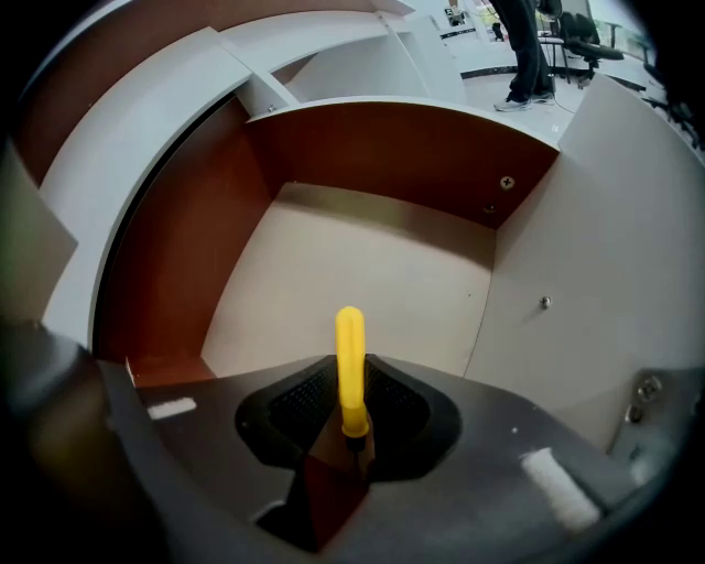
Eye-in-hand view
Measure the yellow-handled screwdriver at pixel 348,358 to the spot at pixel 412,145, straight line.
6.4 in
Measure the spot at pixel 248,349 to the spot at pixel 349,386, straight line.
4.9 in
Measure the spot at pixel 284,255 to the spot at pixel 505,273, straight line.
8.3 in
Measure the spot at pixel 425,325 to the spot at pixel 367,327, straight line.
1.9 in
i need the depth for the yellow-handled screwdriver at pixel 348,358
4.3 in
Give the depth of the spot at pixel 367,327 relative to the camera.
5.5 in
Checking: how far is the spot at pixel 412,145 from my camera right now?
4.1 in
